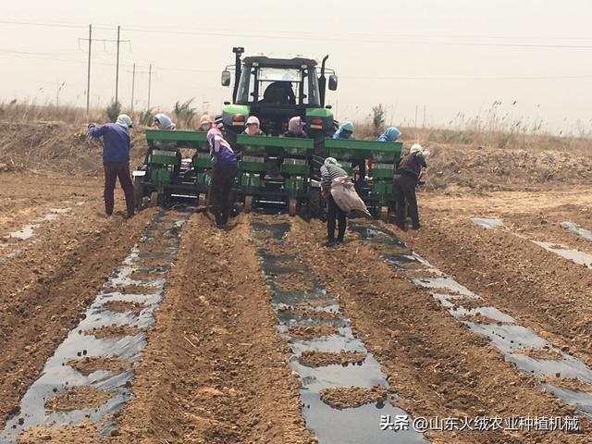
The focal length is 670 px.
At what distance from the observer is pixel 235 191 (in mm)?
12016

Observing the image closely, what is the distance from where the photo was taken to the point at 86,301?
6434 mm

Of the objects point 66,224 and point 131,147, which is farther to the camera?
point 131,147

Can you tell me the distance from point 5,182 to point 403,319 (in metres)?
14.5

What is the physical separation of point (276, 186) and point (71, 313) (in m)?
6.75

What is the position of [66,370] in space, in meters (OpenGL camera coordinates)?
(-1.64, -1.06, -4.78)

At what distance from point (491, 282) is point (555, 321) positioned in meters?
1.57

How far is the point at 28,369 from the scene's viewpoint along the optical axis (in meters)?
4.78

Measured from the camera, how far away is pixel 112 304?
20.8 ft

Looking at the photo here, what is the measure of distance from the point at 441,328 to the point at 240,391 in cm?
225

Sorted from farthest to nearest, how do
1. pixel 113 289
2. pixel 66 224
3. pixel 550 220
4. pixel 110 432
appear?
pixel 550 220 > pixel 66 224 > pixel 113 289 > pixel 110 432

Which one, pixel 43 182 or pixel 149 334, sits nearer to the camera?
pixel 149 334

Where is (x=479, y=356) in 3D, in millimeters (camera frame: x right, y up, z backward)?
(1440, -1056, -5250)

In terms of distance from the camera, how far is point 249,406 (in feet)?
13.9

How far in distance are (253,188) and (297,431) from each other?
8.54m

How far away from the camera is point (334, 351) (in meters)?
5.25

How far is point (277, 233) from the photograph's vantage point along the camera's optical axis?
10039 mm

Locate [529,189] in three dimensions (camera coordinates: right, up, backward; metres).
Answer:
(7.08, 1.00, -20.30)

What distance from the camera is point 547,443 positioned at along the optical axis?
12.7ft

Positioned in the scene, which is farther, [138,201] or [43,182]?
[43,182]

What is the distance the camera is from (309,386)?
4.54 metres

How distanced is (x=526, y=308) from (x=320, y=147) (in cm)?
659

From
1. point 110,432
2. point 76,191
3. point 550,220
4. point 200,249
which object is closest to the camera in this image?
point 110,432
